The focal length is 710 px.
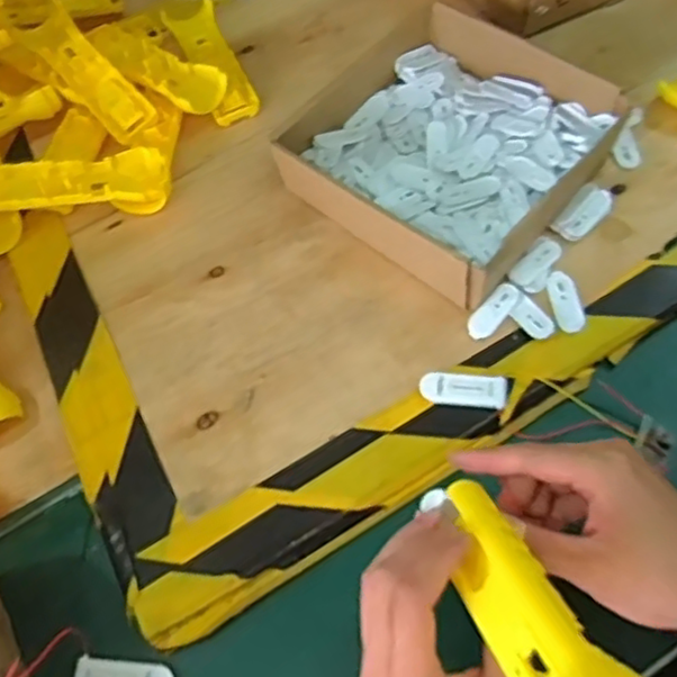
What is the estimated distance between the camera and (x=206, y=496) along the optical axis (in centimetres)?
49.4

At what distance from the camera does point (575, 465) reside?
379mm

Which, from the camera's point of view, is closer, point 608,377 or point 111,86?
point 608,377

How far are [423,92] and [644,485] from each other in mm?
374

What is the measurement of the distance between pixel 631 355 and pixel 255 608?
0.31m

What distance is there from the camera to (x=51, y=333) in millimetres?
565

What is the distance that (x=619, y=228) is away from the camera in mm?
543

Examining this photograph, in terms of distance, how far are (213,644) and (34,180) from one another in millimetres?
365

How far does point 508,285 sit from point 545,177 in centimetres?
8.8

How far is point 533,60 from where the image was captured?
55.6cm

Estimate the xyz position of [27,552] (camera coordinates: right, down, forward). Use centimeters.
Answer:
(-20.7, 13.9, 50.7)

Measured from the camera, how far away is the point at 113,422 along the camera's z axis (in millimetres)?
523

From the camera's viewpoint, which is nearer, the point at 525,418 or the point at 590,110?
the point at 525,418

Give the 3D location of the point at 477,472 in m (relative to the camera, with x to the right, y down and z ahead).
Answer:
(0.077, 0.072, 0.405)

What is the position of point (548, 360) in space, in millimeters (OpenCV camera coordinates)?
(148, 14, 505)

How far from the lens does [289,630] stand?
0.47m

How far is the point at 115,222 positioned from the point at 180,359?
0.482 ft

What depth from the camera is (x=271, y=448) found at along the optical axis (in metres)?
0.50

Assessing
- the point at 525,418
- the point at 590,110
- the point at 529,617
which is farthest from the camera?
the point at 590,110

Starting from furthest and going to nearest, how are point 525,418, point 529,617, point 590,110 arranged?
point 590,110
point 525,418
point 529,617

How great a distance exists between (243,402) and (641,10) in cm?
53.3

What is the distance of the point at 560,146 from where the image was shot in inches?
21.41
